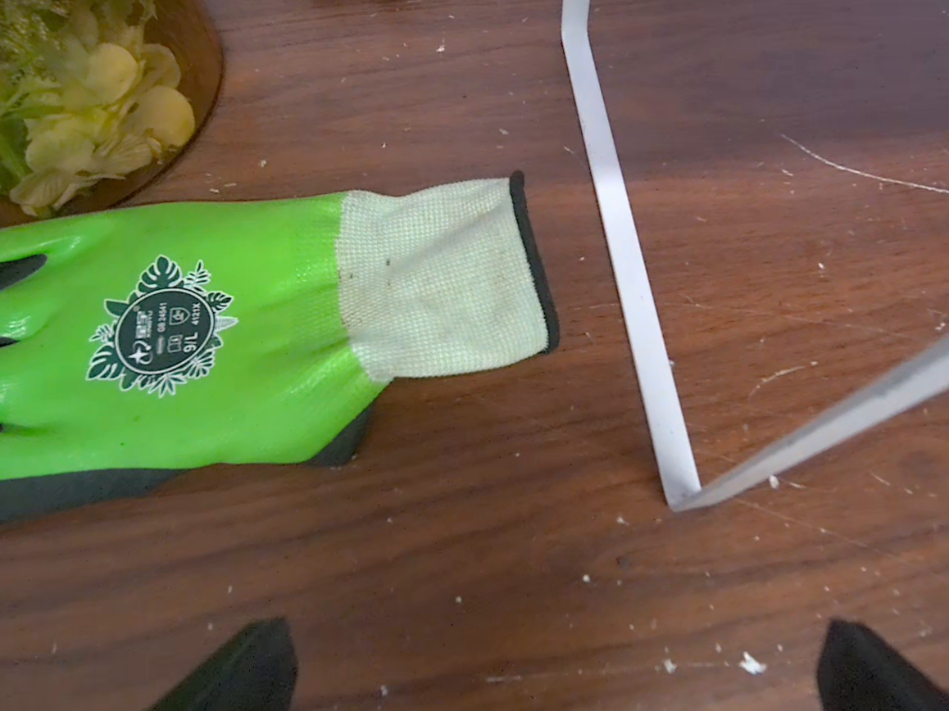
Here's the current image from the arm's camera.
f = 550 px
### Give me the depth of the green glove at column 98, row 342. (Unit: m) Just the number.
0.173

### how much to move the arm left or right and up or down so it lines up with the green glove at column 98, row 342
(Unit: m) Just the number. Positive means left and up.
(0.139, 0.003)

